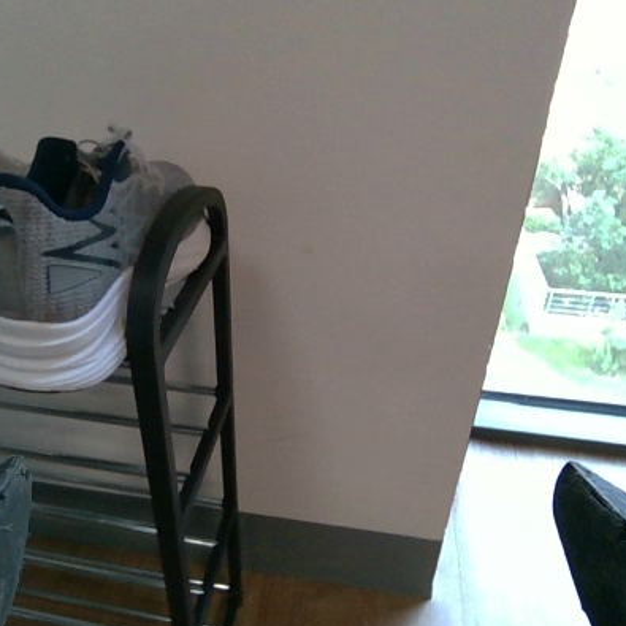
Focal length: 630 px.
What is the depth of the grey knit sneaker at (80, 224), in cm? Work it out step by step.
Physical size ≈ 13.6 cm
Opposite edges: (69, 141), (101, 378)
Size in the image = sqrt((101 - 69)^2 + (378 - 141)^2) = 239 px
Depth = focal length * physical size / size in the image = 630 * 13.6 / 239 = 35.8 cm
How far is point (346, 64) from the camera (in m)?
0.49
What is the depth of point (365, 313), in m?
0.60
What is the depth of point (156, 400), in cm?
36.7
